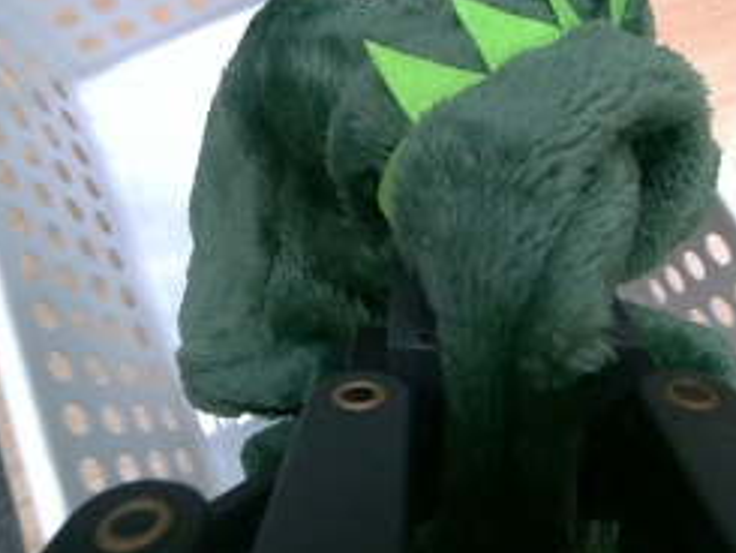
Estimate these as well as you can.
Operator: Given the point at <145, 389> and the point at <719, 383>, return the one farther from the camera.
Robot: point at <145, 389>
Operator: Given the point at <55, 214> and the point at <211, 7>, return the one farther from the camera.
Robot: point at <211, 7>
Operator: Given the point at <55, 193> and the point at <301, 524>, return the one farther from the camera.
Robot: point at <55, 193>
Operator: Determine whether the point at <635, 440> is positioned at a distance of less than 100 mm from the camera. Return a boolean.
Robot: true
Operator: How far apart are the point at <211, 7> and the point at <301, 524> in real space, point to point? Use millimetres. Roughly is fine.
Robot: 235
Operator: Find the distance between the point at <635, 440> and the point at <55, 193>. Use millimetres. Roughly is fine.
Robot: 190
